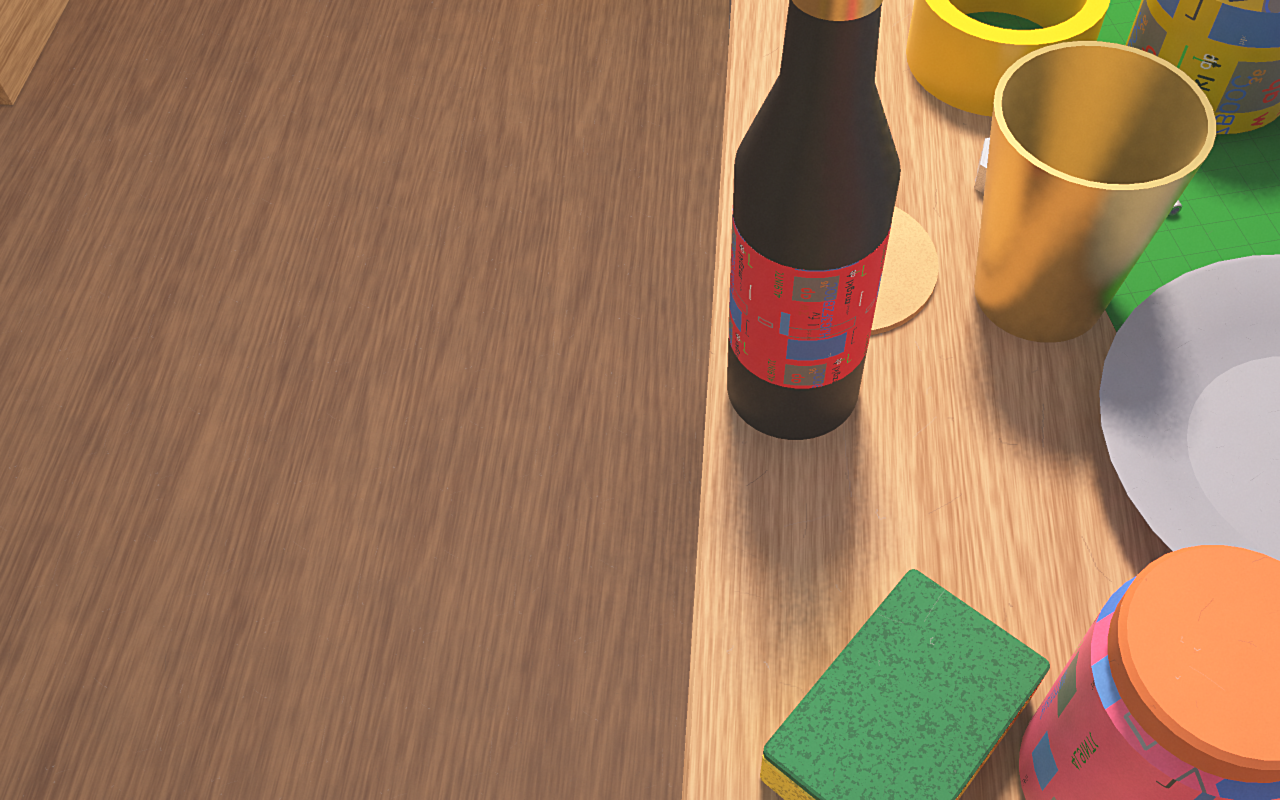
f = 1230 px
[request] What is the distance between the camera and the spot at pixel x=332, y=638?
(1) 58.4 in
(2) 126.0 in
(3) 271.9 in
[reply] (1) 58.4 in
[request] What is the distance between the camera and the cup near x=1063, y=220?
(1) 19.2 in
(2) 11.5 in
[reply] (1) 19.2 in
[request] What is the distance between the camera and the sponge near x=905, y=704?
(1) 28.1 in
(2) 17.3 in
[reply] (2) 17.3 in
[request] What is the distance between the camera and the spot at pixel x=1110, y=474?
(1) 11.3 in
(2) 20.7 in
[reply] (2) 20.7 in
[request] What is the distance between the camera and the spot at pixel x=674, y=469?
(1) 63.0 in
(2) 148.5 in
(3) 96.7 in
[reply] (1) 63.0 in
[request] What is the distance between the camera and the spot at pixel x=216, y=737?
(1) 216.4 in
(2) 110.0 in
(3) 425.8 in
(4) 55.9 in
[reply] (4) 55.9 in
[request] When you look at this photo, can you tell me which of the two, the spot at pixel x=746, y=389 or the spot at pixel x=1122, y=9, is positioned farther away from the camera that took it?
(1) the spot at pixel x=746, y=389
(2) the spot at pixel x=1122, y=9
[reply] (2) the spot at pixel x=1122, y=9
